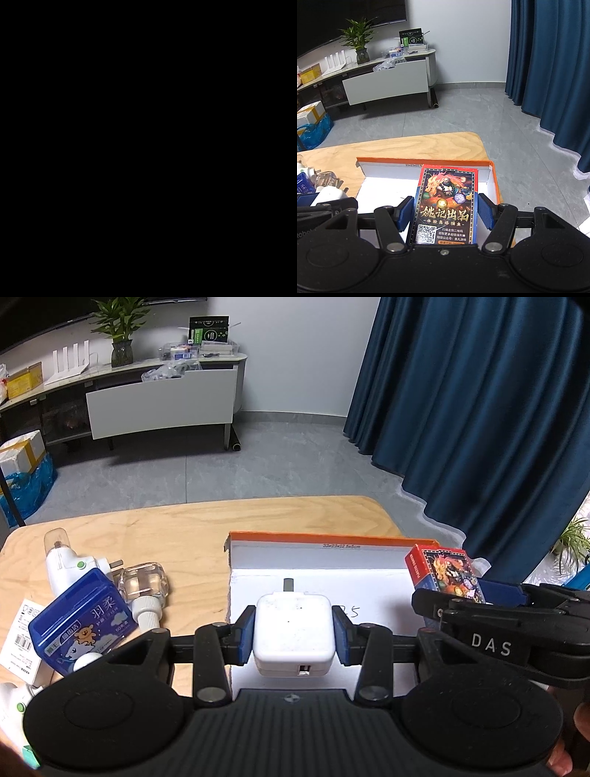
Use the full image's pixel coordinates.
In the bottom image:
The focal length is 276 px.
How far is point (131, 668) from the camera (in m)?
0.06
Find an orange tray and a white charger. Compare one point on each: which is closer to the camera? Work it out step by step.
Orange tray: at (332, 539), depth ~ 26.9 cm
White charger: at (294, 639), depth ~ 12.2 cm
Depths: 12.2 < 26.9
Answer: white charger
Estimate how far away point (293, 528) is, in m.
0.34
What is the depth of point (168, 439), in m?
1.22
